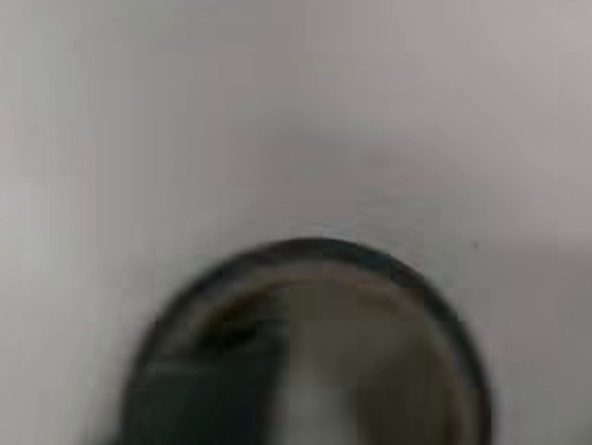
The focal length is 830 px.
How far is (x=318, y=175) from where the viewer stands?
106 mm

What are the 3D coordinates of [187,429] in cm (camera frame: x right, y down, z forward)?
(-0.9, 1.8, 7.2)

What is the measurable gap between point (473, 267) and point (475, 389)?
16 mm

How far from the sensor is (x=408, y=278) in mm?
101

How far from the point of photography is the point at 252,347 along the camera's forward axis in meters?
0.086

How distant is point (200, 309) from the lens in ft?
0.330

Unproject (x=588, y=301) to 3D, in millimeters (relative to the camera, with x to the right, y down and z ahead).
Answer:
(38, 10, 103)

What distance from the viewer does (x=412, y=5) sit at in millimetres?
109

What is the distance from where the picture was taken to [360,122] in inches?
4.22

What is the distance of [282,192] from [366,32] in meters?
0.024

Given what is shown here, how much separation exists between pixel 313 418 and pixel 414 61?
47mm

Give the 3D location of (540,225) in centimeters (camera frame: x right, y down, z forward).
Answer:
(3.1, 0.0, 10.4)

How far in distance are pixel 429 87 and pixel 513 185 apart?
0.017 m

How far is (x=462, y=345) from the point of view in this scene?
0.325 ft

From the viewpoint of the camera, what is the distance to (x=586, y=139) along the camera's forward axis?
4.13 inches

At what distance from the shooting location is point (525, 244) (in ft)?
0.341
